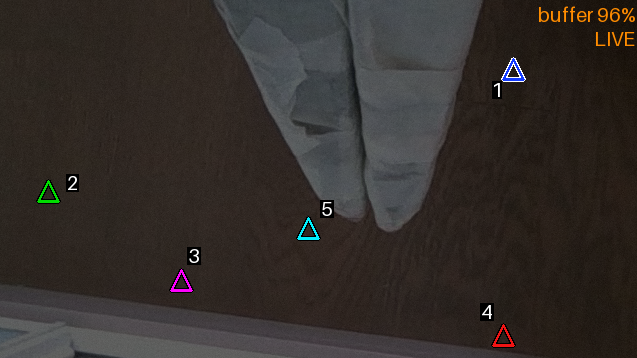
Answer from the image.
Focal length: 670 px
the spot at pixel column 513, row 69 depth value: 584 millimetres.
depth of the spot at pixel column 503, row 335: 584 millimetres.
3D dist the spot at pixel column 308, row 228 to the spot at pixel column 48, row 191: 245 millimetres.
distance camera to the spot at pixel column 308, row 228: 619 millimetres.
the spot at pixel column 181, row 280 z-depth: 641 millimetres.
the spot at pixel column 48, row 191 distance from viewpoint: 668 millimetres.
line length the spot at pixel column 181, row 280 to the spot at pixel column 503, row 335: 296 millimetres.
